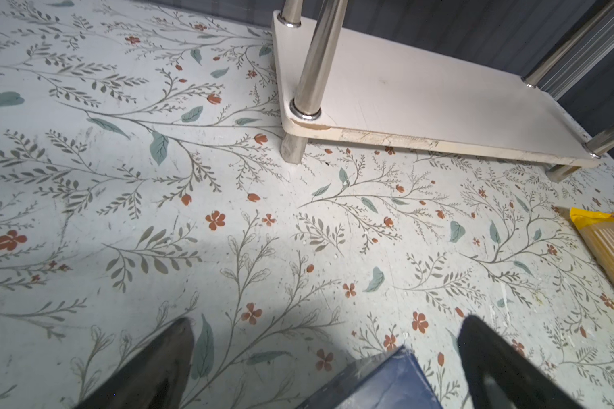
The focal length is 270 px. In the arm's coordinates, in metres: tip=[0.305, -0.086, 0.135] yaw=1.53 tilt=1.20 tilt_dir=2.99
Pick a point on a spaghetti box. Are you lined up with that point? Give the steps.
Spaghetti box: at (380, 387)
Going straight down, the gripper lands at: (271, 382)
Error right in the picture ≈ 0.043 m
Error up in the picture ≈ -0.008 m
Picture right, in the arm's axes = (cos(yaw), sin(yaw)) = (cos(1.53), sin(1.53)) = (0.041, 0.999)
Picture up, in the arm's axes = (-sin(yaw), cos(yaw)) = (-0.999, 0.041)
Move = error right · picture right + error up · picture up = 0.043 · (0.041, 0.999) + (-0.008) · (-0.999, 0.041) = (0.010, 0.043) m
Goal = tip + move = (0.305, -0.086) + (0.010, 0.043) = (0.315, -0.043) m
Length of the move = √(0.010² + 0.043²) = 0.044 m
Lined up (within 0.02 m)? 0.044 ≥ 0.02, so no
